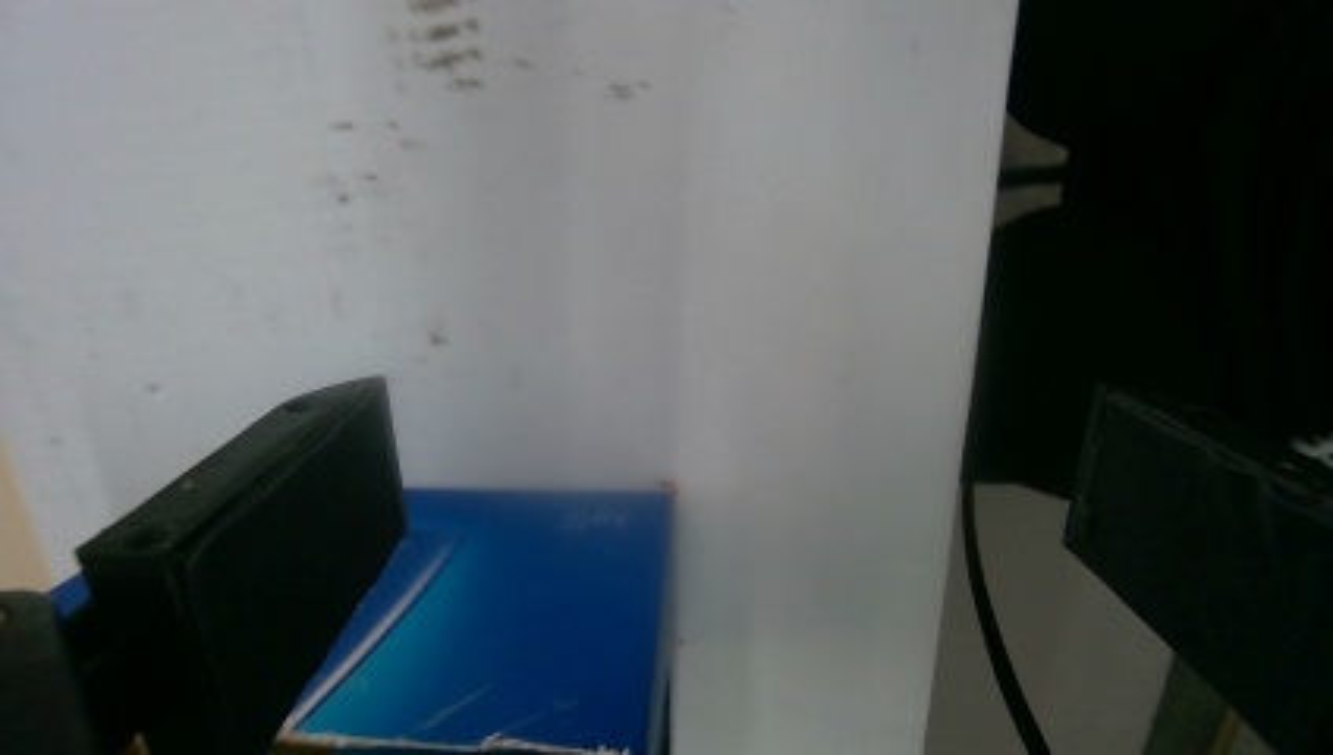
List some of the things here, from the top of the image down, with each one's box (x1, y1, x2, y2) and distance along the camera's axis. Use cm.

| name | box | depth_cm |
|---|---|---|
| white panel | [0, 0, 1012, 755] | 31.1 |
| blue cardboard box | [283, 491, 673, 755] | 25.3 |

